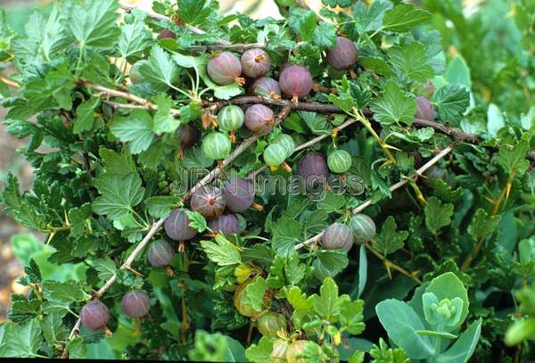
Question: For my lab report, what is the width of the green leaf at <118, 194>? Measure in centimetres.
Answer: 3.3 centimetres

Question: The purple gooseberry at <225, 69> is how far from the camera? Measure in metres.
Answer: 0.589 metres

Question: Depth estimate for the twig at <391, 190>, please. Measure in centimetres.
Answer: 65.1 centimetres

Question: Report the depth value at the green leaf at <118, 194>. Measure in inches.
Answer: 24.0 inches

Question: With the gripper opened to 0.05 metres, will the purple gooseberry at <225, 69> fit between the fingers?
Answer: yep

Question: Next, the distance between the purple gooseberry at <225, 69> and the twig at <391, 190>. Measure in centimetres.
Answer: 13.8 centimetres

